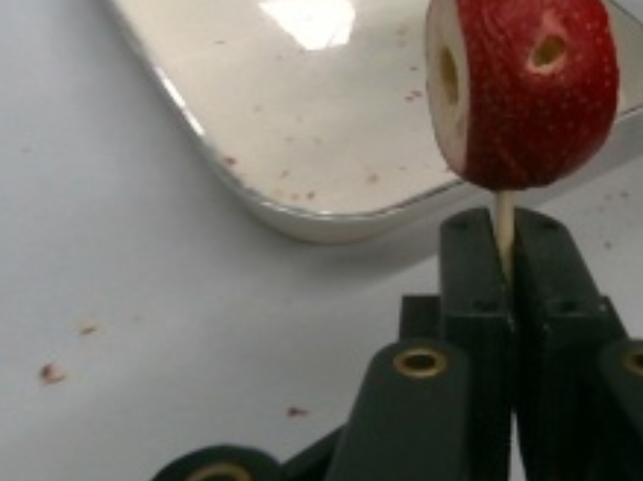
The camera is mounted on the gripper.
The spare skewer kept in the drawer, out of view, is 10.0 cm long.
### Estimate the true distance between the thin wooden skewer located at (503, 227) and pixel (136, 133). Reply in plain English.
11.4 centimetres or so.

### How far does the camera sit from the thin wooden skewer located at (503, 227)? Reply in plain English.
Close to 8.9 centimetres.

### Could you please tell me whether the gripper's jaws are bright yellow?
No, they're black.

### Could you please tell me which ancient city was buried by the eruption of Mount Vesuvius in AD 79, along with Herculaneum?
Pompeii was buried along with Herculaneum by the eruption in AD 79.

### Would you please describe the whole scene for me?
A black gripper holds a thin stick with a piece of red-skinned fruit on its end, and the fruit has holes in it. Behind it is a cream-coloured tray with a shiny rim, resting on a pale surface. Small reddish and brown crumbs are scattered on the tray and the surface.

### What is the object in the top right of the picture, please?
A piece of red-skinned fruit, probably apple

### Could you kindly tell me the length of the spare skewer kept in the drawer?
The spare skewer in the drawer is 10.0 cm long.

